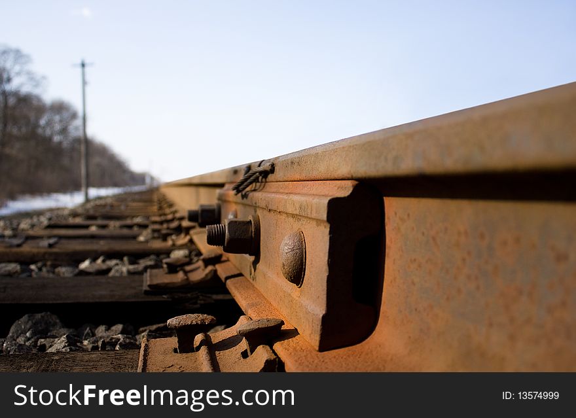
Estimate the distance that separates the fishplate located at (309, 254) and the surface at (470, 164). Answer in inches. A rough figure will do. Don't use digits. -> eight inches
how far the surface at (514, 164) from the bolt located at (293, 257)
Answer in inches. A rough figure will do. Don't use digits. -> ten inches
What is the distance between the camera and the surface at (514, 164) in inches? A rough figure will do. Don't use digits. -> fourteen inches
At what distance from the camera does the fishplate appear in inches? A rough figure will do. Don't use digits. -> twenty-two inches
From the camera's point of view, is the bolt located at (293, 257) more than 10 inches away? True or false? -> true
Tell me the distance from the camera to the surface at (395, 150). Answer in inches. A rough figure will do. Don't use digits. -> eighteen inches
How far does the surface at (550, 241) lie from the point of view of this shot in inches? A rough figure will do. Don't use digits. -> fifteen inches
